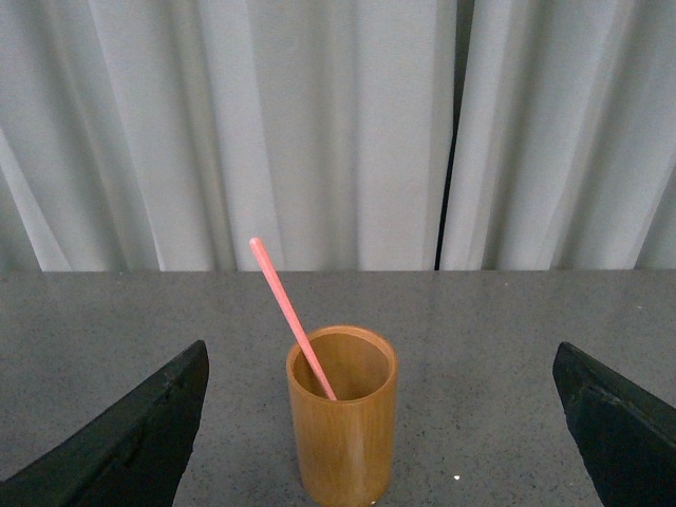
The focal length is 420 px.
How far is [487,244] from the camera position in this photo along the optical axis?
68.4 cm

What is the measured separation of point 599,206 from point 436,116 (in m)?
0.321

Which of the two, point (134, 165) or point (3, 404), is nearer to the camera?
point (3, 404)

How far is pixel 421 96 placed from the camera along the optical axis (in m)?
0.523

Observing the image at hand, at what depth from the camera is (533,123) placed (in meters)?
0.575

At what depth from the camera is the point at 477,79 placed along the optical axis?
1.700ft

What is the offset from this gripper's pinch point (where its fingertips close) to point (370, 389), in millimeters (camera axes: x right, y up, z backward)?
(19, -89, -259)

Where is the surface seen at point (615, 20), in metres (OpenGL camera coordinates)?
(0.315, 0.272, -0.474)

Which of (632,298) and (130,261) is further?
(130,261)

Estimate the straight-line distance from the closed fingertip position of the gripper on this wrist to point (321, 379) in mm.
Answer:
241

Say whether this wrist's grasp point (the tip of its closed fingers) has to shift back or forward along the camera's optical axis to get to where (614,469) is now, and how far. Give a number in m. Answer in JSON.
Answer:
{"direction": "back", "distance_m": 0.020}

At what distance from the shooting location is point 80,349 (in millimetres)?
521

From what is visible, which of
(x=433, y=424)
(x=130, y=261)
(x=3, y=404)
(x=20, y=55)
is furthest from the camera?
(x=130, y=261)

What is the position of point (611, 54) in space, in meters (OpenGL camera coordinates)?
(0.327, 0.246, -0.500)

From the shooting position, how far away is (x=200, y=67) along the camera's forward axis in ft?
1.805

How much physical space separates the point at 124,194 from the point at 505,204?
60.2 cm

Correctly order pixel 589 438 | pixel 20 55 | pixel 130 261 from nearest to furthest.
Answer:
pixel 589 438 → pixel 20 55 → pixel 130 261

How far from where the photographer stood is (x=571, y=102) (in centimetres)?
53.1

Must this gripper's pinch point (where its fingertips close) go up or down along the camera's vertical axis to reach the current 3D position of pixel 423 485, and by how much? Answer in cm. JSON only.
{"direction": "down", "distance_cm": 17.3}

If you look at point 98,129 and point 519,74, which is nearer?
point 519,74

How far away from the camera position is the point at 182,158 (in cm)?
58.6

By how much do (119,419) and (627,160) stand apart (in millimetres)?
712

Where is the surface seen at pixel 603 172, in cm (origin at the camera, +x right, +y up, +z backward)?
(40.1, 13.1, -62.9)

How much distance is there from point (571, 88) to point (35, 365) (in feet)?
2.431

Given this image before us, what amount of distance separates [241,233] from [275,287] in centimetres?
36.2

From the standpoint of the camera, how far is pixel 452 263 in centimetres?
66.9

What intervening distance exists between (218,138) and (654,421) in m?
0.600
